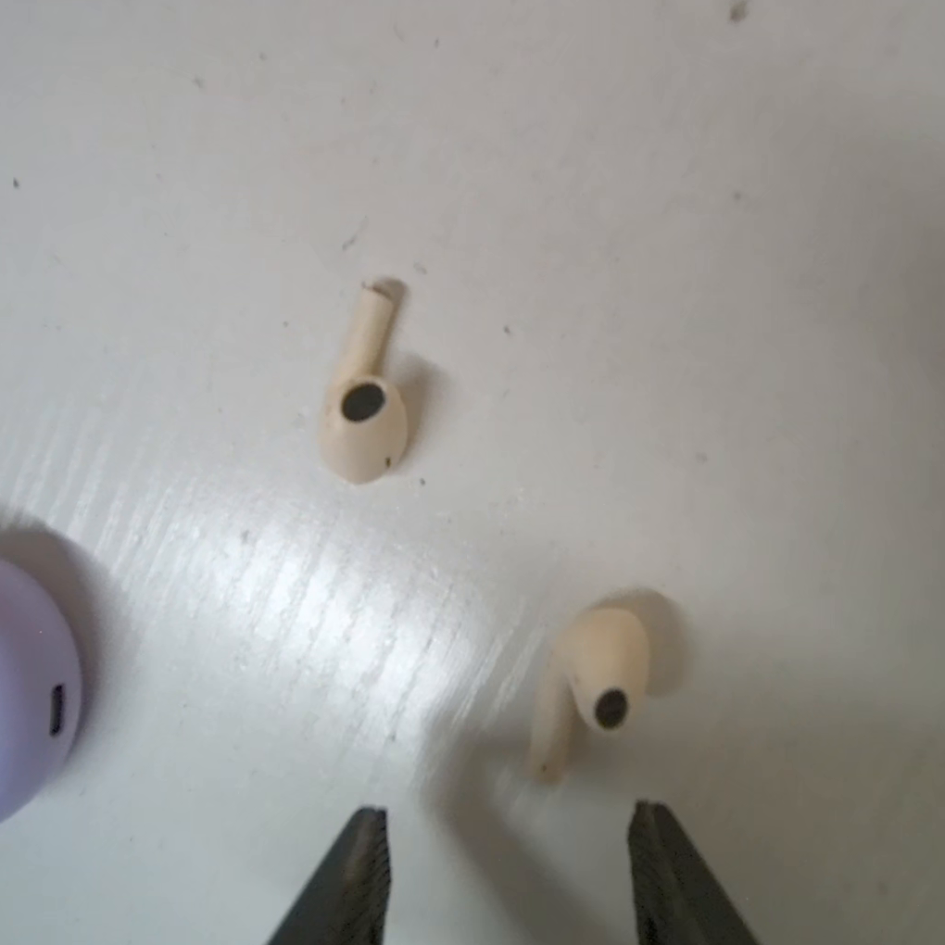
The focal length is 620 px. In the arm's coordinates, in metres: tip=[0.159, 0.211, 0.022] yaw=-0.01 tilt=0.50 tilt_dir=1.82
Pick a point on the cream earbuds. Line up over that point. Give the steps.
Cream earbuds: at (595, 680)
Where the gripper would land: (515, 794)
Offset right in the picture: about 0.015 m
Offset up in the picture: about 0.022 m
Picture right, in the arm's axes = (cos(yaw), sin(yaw)) = (cos(-0.01), sin(-0.01)) = (1.000, -0.010)
Picture up, in the arm's axes = (-sin(yaw), cos(yaw)) = (0.010, 1.000)
Move = offset right * picture right + offset up * picture up = 0.015 * (1.000, -0.010) + 0.022 * (0.010, 1.000) = (0.015, 0.022) m
New position = tip + move = (0.159, 0.211) + (0.015, 0.022) = (0.174, 0.233) m
Distance to move = sqrt(0.015^2 + 0.022^2) = 0.027 m
Lined up to begin with (within 0.02 m)? 0.027 >= 0.02, so no
